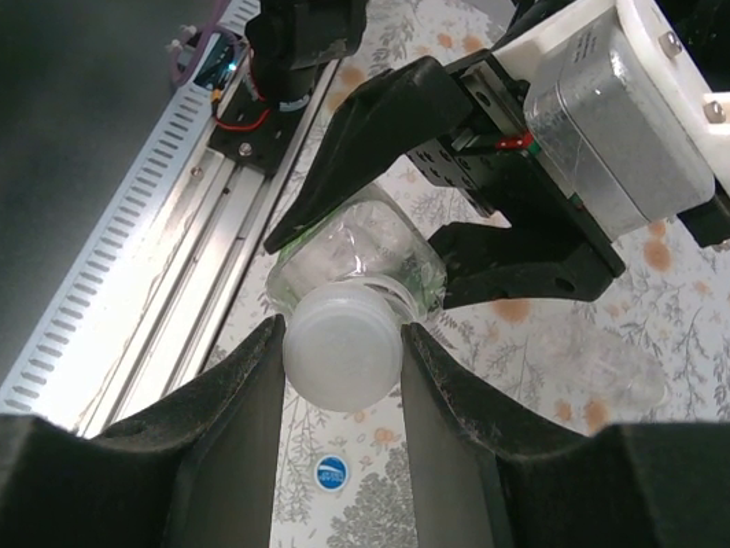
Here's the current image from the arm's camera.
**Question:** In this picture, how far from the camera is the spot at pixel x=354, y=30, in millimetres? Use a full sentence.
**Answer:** The range from the camera to the spot at pixel x=354, y=30 is 447 millimetres.

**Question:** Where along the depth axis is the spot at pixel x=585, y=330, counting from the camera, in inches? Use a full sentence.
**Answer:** The spot at pixel x=585, y=330 appears at a camera distance of 22.8 inches.

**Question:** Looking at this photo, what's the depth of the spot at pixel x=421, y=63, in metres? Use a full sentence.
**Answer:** The spot at pixel x=421, y=63 has a depth from the camera of 0.160 metres.

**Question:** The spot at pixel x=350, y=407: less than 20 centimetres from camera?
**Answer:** Yes

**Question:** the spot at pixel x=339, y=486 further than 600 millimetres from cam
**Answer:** No

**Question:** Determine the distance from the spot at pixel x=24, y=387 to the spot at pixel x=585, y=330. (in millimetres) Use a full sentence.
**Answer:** In the real scene, the spot at pixel x=24, y=387 and the spot at pixel x=585, y=330 are separated by 524 millimetres, point to point.

